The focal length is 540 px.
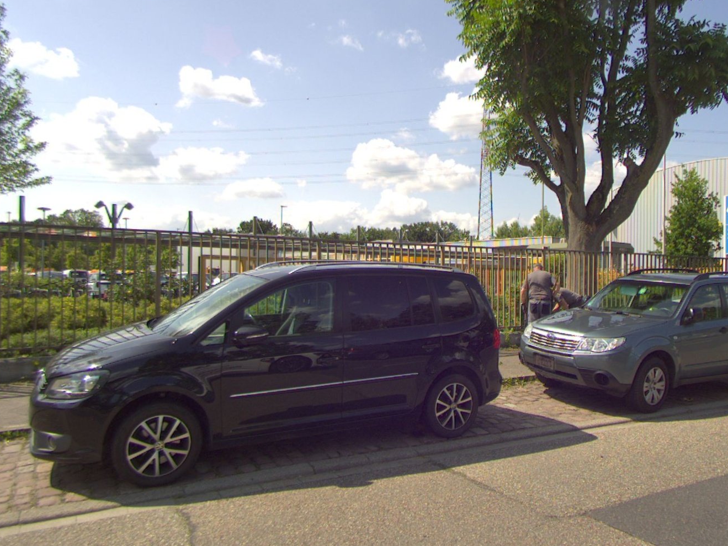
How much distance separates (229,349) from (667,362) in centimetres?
542

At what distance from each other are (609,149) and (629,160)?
1203mm

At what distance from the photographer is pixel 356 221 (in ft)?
79.7

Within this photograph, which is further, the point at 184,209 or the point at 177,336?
the point at 184,209

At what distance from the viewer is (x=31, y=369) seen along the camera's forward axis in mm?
7172

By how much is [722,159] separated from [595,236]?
99.8ft

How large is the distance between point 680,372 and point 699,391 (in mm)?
463

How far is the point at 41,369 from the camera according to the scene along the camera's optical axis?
7.20m

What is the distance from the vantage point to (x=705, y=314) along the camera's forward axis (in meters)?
6.99

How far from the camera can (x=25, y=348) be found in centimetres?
831

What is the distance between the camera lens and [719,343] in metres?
7.06

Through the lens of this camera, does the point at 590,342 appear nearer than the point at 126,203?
Yes

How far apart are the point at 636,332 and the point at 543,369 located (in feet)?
5.05

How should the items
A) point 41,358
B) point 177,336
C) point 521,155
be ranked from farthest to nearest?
point 521,155
point 41,358
point 177,336

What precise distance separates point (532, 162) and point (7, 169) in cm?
1147

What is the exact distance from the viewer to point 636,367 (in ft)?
20.7

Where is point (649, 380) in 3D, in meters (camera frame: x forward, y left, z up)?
(6.43, -3.48, -1.25)

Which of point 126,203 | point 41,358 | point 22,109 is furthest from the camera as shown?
point 126,203

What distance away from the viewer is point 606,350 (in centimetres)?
617

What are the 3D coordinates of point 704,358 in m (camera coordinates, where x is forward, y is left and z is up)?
(6.94, -4.51, -1.09)

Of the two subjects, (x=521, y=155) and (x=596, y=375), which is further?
(x=521, y=155)

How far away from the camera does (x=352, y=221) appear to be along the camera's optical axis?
24.3 meters

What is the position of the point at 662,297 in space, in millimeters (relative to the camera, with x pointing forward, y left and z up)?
(8805, -4983, -391)
